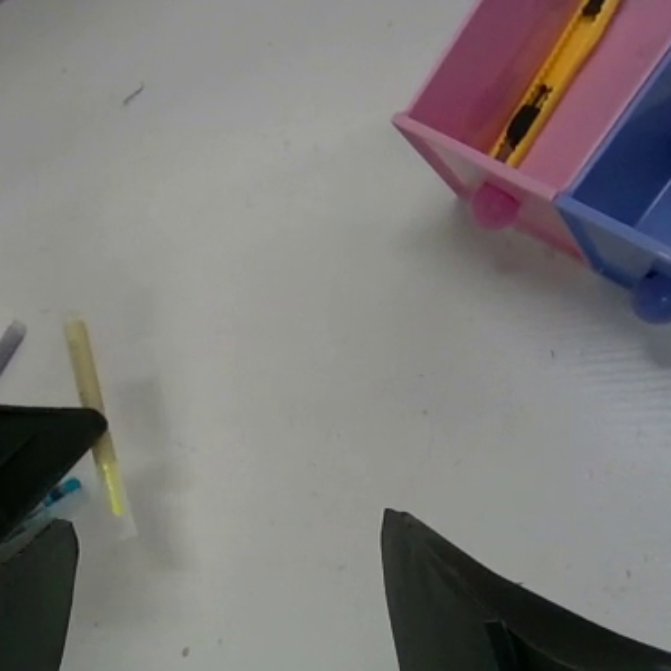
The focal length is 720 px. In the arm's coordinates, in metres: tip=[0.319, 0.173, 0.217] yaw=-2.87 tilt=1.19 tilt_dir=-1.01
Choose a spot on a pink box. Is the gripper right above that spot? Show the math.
Pink box: at (469, 98)
Where the gripper would land: (501, 561)
Error right in the picture ≈ 0.019 m (measured parallel to the ground, though from here the point appears left of the landing spot)
Error up in the picture ≈ 0.184 m
Picture right, in the arm's axes = (cos(yaw), sin(yaw)) = (cos(-2.87), sin(-2.87)) = (-0.963, -0.268)
Picture up, in the arm's axes = (-sin(yaw), cos(yaw)) = (0.268, -0.963)
Move = error right × picture right + error up × picture up = 0.019 × (-0.963, -0.268) + 0.184 × (0.268, -0.963) = (0.031, -0.182) m
Goal = tip + move = (0.319, 0.173) + (0.031, -0.182) = (0.350, -0.009) m
Length of the move = √(0.031² + (-0.182)²) = 0.185 m
Lined up (within 0.02 m)? 0.185 ≥ 0.02, so no
